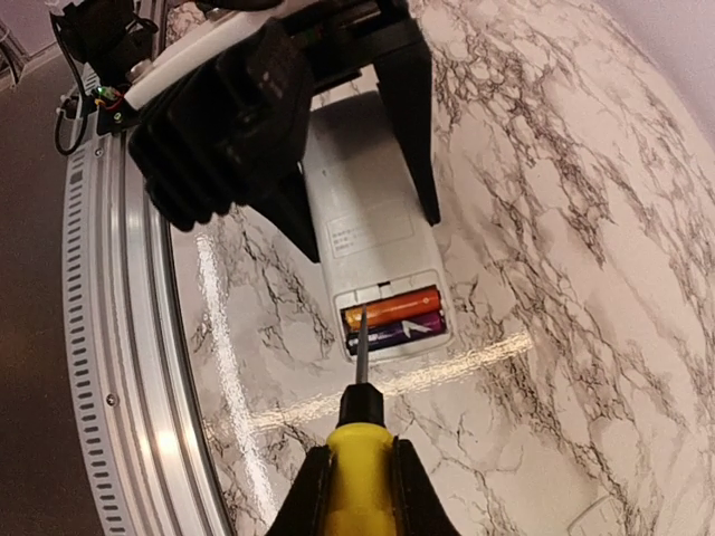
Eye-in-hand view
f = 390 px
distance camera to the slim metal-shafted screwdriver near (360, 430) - 9.1 cm
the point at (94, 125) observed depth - 38.6 cm
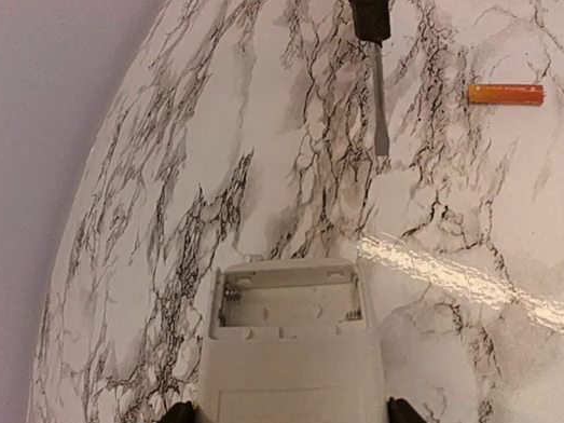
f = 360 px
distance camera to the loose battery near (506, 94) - 16.5 cm
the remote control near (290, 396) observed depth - 8.7 cm
